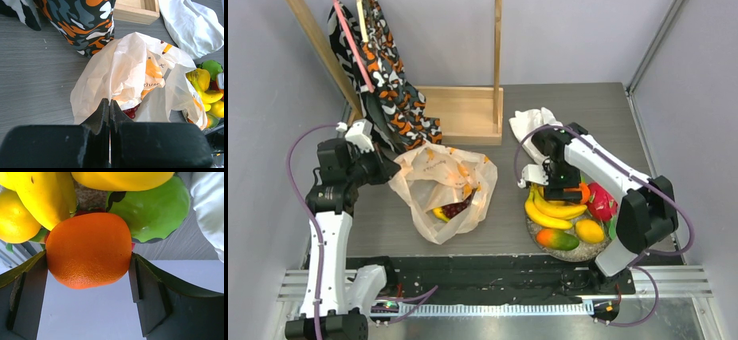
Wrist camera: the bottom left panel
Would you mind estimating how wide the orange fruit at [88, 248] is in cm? The orange fruit at [88, 248]: about 6.6cm.
